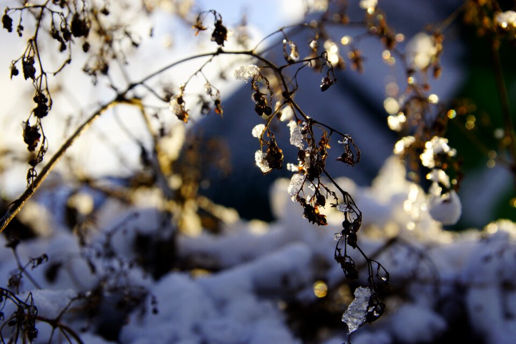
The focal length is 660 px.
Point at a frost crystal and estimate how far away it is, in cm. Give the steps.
Location: (357, 309)
Edges: (348, 333), (365, 287)
Apparent size = √((365 − 348)² + (333 − 287)²) = 49 px
Physical size ≈ 1.7 cm
Distance from the camera = focal length × physical size / apparent size = 660 × 1.7 / 49 = 22.9 cm
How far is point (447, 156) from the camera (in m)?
0.286
